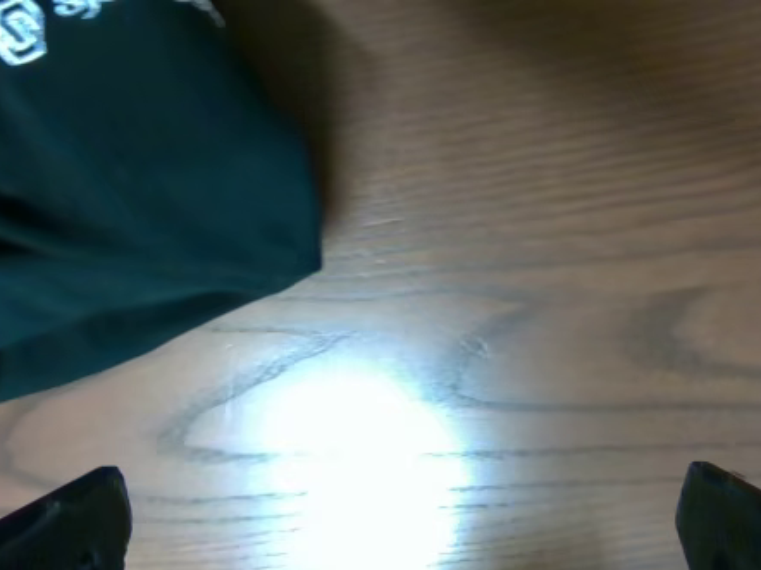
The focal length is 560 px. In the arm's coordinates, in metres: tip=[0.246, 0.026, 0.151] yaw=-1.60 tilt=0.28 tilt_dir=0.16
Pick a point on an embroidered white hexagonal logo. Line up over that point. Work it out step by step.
Embroidered white hexagonal logo: at (12, 33)
Spot straight below the gripper: (420, 328)
Offset right in the picture: about -0.140 m
Offset up in the picture: about 0.112 m
Picture right, in the arm's axes = (cos(yaw), sin(yaw)) = (cos(-1.60), sin(-1.60)) = (-0.029, -1.000)
Picture up, in the arm's axes = (-sin(yaw), cos(yaw)) = (1.000, -0.029)
Move = offset right * picture right + offset up * picture up = -0.140 * (-0.029, -1.000) + 0.112 * (1.000, -0.029) = (0.116, 0.137) m
New position = tip + move = (0.246, 0.026) + (0.116, 0.137) = (0.362, 0.163) m
Length of the move = sqrt(0.116^2 + 0.137^2) = 0.180 m
Lined up before the move (within 0.02 m)? 0.180 >= 0.02, so no
